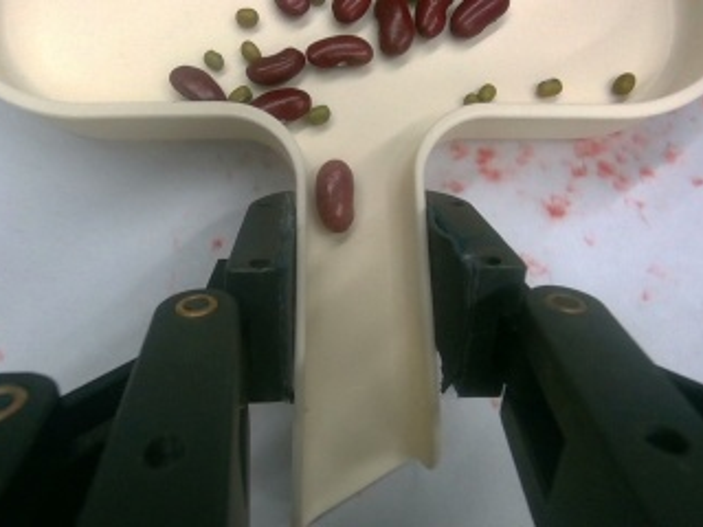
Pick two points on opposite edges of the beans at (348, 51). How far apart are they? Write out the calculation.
Actual size ≈ 1.5 cm
Opposite edges: (306, 51), (372, 51)
Size in the image = 372 − 306 = 66 px
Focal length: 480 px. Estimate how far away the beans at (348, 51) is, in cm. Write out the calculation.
Depth = focal length × actual size ÷ size in the image = 480 × 1.5 ÷ 66 = 10.9 cm
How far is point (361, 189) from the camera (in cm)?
10.4
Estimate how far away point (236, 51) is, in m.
0.109
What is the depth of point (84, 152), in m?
0.117
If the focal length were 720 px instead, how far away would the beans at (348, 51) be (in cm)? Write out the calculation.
Depth = focal length × actual size ÷ size in the image = 720 × 1.5 ÷ 66 = 16.4 cm
